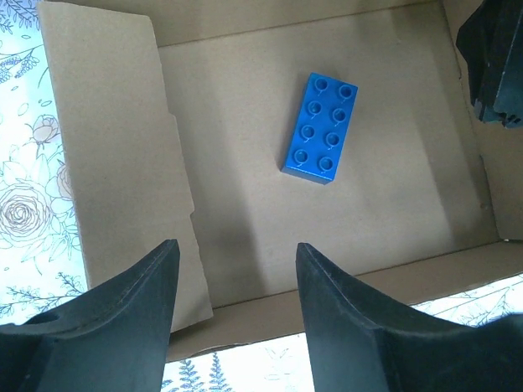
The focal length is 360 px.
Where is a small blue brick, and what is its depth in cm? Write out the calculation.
Location: (330, 94)
Opposite edges: (306, 179), (335, 80)
Size in the image = √((335 - 306)² + (179 - 80)²) = 103 px
True size ≈ 6.7 cm
Depth = focal length · true size / size in the image = 360 · 6.7 / 103 = 23.4 cm
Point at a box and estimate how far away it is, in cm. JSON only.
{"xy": [437, 217], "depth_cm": 24.3}
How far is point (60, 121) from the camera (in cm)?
15.8
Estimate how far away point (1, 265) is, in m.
0.227
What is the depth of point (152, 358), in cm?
10.6
